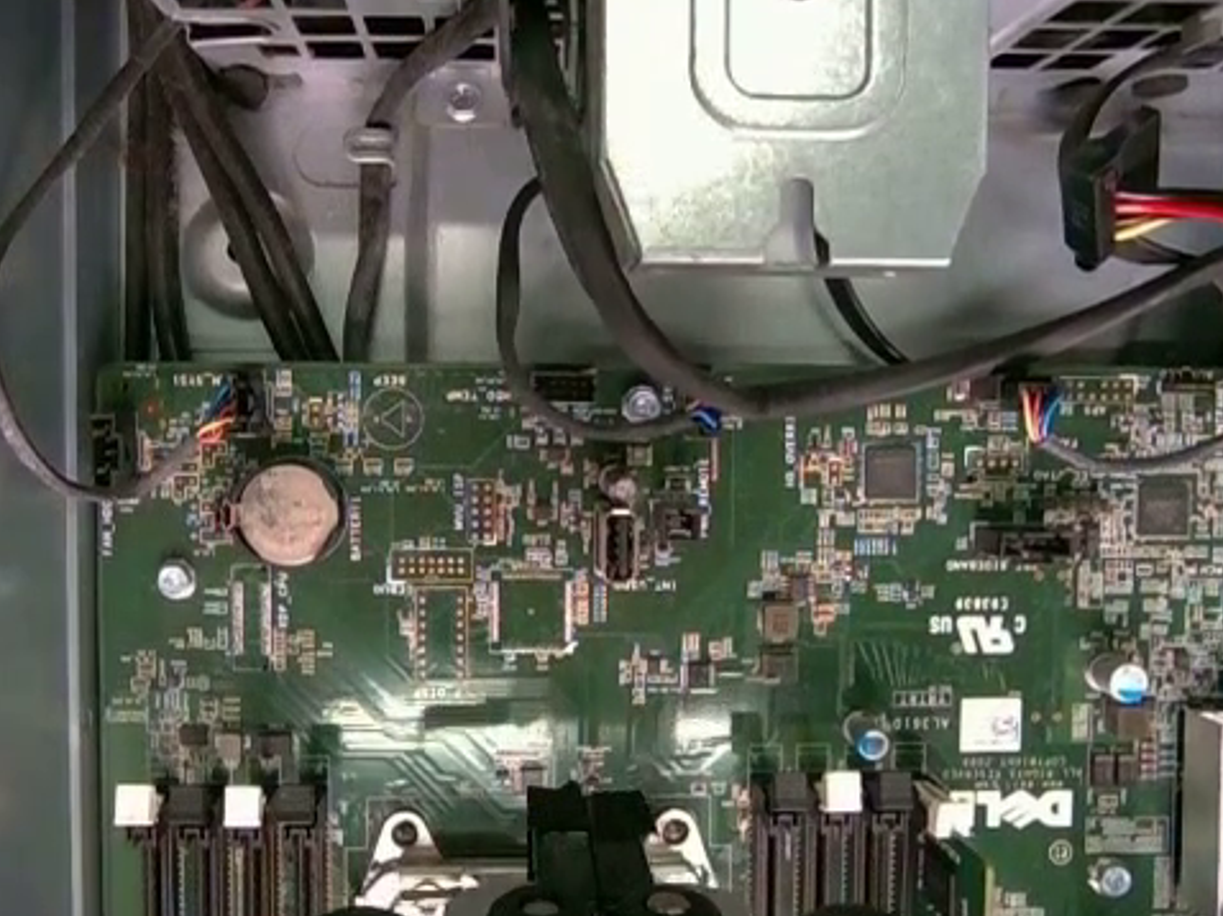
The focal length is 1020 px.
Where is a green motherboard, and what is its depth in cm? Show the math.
Pixel: (518, 607)
Endpoints: (100, 684), (1190, 706)
Apparent size = sqrt((1190 - 100)**2 + (706 - 684)**2) = 1090 px
True size ~ 22.8 cm
Distance = focal length * true size / apparent size = 1020 * 22.8 / 1090 = 21.3 cm
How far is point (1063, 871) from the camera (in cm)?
21.2
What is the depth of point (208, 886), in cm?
20.4
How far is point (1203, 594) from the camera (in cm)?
21.1
